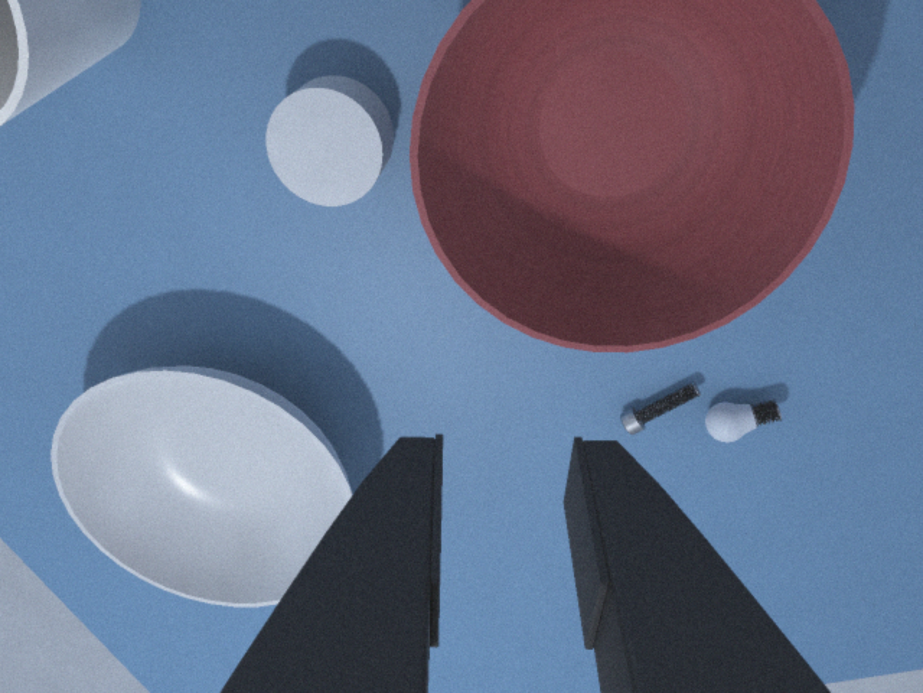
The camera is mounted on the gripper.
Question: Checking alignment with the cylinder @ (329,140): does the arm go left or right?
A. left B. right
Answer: A

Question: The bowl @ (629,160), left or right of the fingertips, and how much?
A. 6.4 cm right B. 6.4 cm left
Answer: A

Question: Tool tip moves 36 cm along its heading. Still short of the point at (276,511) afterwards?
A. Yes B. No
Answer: B

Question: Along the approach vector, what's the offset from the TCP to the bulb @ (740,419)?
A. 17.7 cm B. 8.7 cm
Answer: A

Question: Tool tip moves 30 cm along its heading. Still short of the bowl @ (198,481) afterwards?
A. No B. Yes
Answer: A

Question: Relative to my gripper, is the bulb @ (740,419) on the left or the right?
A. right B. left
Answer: A

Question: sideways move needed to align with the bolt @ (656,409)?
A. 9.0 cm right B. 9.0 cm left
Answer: A

